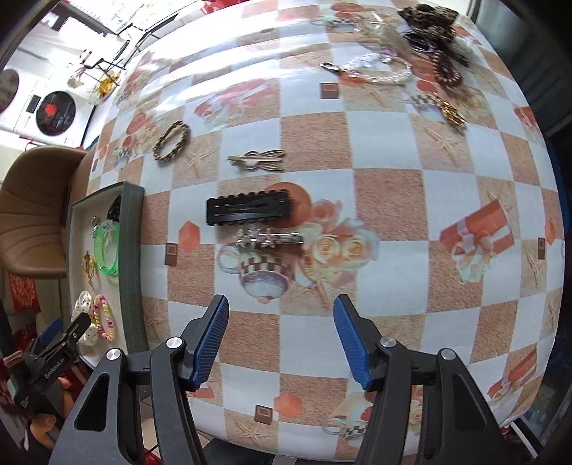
[request] Can you tell how far the black clip near (248, 212) is from the camera in centimeters?
[reply] 19.8 centimeters
[request] What depth would a depth sensor at the camera report for the star clip near (266, 239) in centimeters?
[reply] 19.0 centimeters
[request] Camera distance of the tabletop near (393, 200) in centimeters?
[reply] 17.1 centimeters
[request] Pixel (294, 154) farther than pixel (396, 280) by in centimeters?
[reply] 2.8 centimeters
[request] Looking at this photo, what's the depth of pixel (385, 154) in centimeters?
[reply] 17.3 centimeters
[request] What's the z-distance of pixel (411, 221) from the camera in centimeters?
[reply] 16.6 centimeters
[request] Please report the distance between the lens and pixel (188, 260). Report lengths in centimeters.
[reply] 22.1 centimeters
[request] depth of pixel (256, 204)
Report lengths in centimeters.
[reply] 19.6 centimeters
